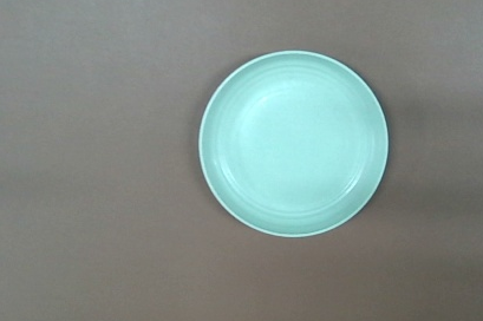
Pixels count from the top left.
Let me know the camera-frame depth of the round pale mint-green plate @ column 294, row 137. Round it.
About 50 cm.

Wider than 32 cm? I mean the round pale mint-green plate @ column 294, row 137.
No.

